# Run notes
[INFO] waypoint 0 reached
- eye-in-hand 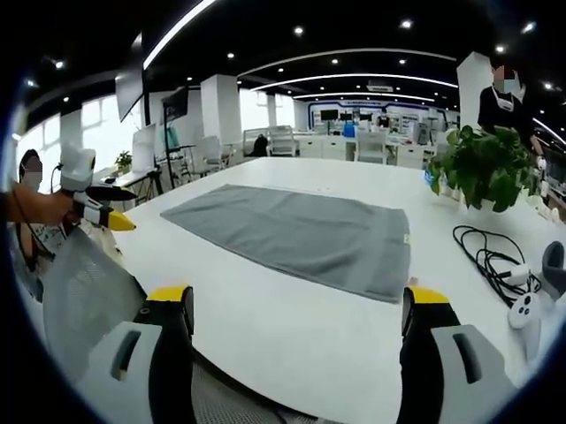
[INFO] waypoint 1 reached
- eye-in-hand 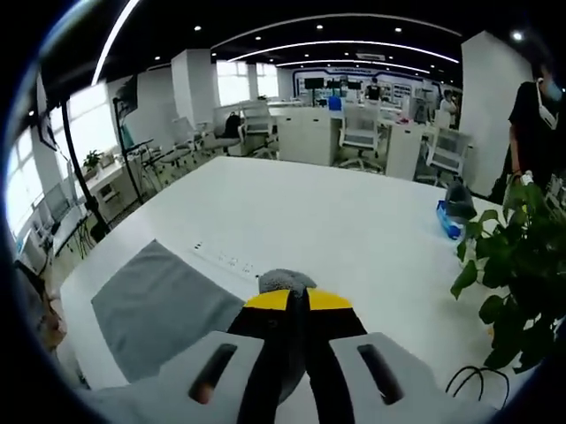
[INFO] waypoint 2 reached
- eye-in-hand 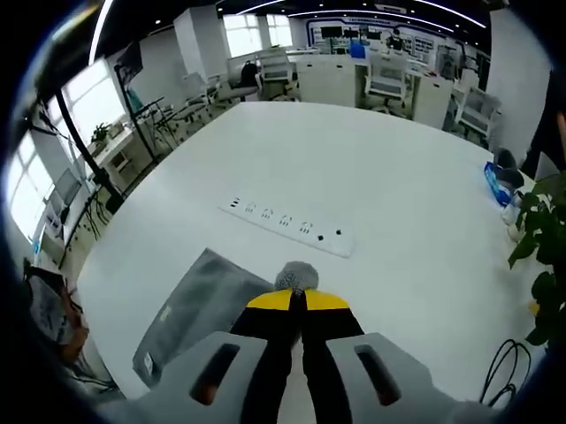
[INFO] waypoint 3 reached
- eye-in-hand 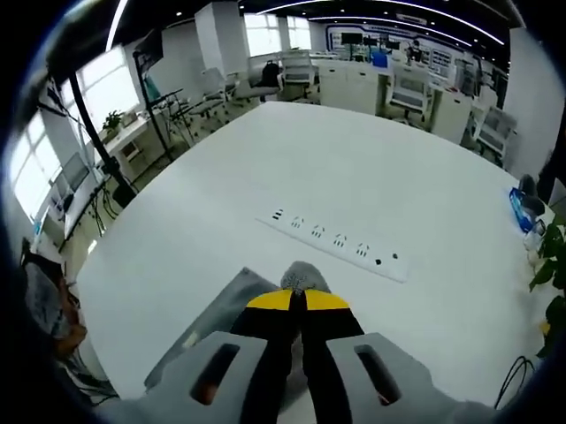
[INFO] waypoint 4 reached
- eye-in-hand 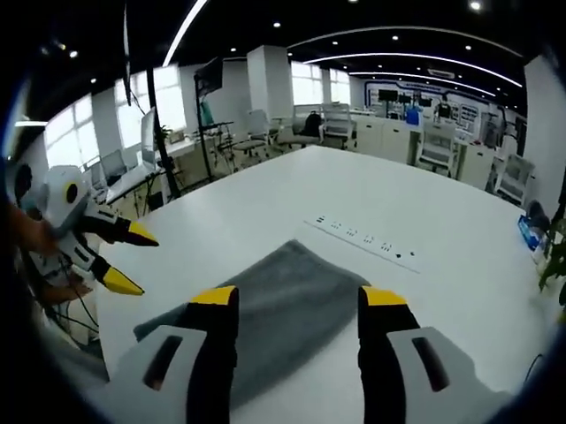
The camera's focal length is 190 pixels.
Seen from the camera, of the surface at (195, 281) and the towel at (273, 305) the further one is the surface at (195, 281).
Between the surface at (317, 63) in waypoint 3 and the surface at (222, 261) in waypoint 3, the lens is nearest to the surface at (222, 261) in waypoint 3.
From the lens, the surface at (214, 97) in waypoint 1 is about 3.88 meters away.
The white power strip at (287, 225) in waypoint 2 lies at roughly 0.35 meters from the camera.
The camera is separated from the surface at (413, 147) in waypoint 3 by 0.48 meters.
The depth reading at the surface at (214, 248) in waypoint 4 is 0.38 meters.
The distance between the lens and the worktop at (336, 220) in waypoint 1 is 0.52 meters.
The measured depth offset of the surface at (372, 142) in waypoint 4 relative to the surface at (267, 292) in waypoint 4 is 2.10 meters.
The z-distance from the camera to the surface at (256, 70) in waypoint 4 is 3.52 meters.
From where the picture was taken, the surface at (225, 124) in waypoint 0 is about 4.23 meters away.
